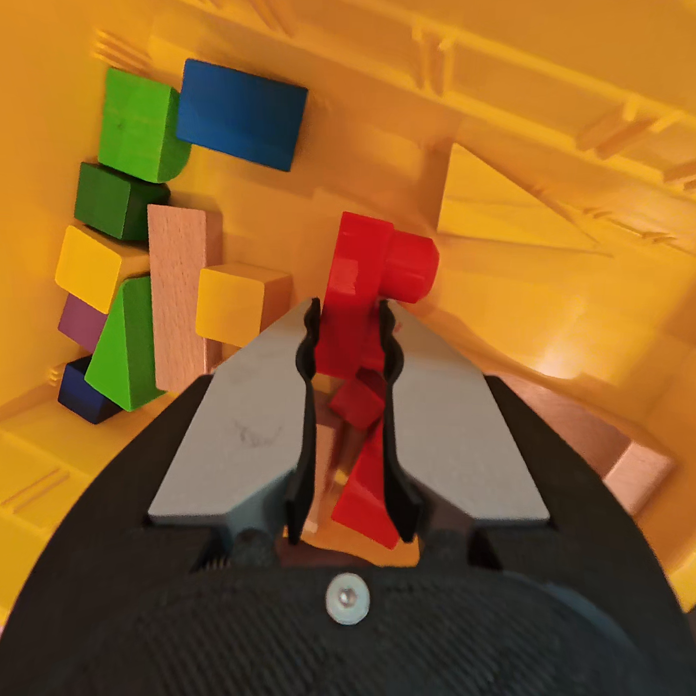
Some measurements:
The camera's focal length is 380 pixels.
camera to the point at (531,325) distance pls 161 mm
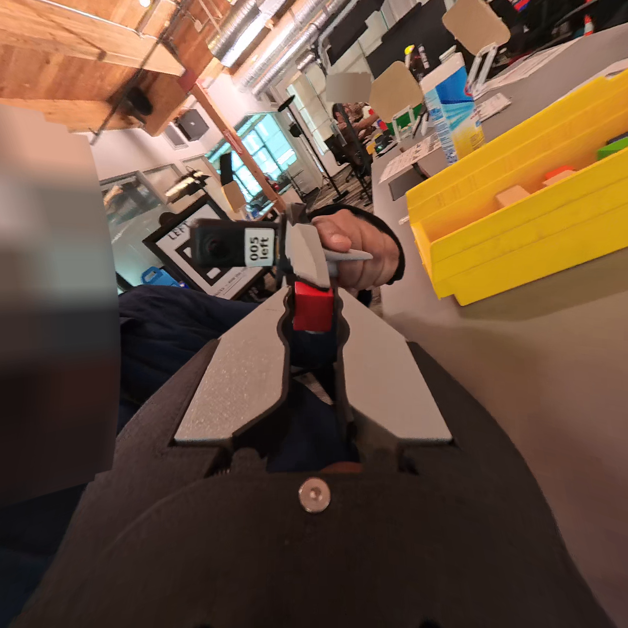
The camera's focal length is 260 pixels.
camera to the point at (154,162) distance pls 4415 mm
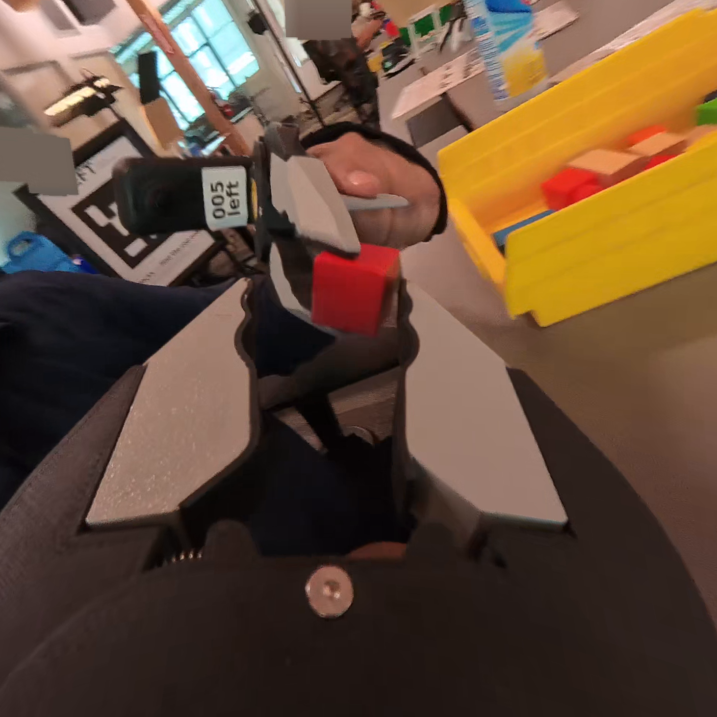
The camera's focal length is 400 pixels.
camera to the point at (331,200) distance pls 145 mm
